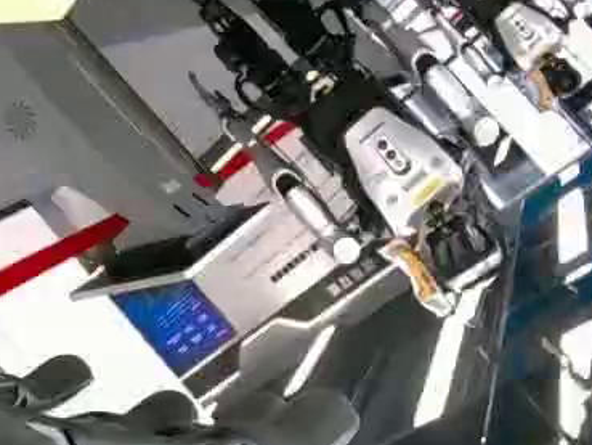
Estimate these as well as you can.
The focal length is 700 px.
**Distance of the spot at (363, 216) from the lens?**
2.34 metres

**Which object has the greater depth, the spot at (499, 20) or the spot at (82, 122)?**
The spot at (499, 20)

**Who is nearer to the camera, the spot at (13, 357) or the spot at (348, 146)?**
The spot at (348, 146)

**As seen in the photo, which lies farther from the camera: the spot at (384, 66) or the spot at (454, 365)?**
The spot at (454, 365)

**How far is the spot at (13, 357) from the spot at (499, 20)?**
3.24 metres

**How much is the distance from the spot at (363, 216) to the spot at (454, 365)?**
2.63 metres

